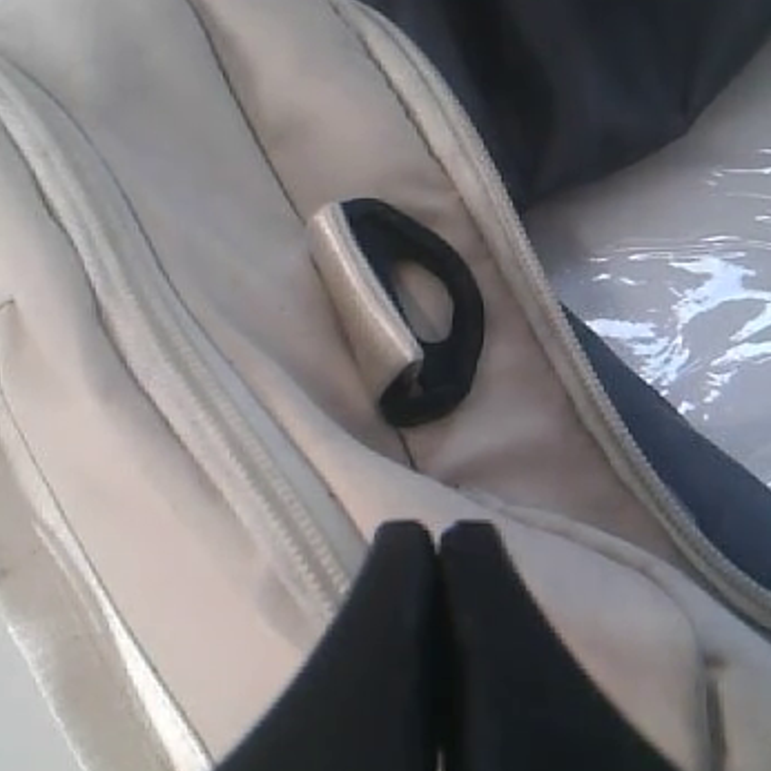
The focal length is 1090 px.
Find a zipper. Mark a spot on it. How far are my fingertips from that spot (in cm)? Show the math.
Where the fingertips would meet: pixel (435, 601), depth: about 12.0 cm
Zipper: pixel (212, 413), depth: about 17.6 cm
Ahead = object depth - fingertip depth = 17.6 - 12.0 = 5.6 cm
Right of the fingertips: about -3.5 cm
Down from the fingertips: about -1.5 cm
Straight-line distance = sqrt(ahead^2 + right^2 + down^2) = sqrt(5.6^2 + (-3.5)^2 + (-1.5)^2) = 6.8 cm
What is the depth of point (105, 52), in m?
0.221
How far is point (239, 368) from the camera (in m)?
0.184
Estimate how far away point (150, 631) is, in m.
0.299
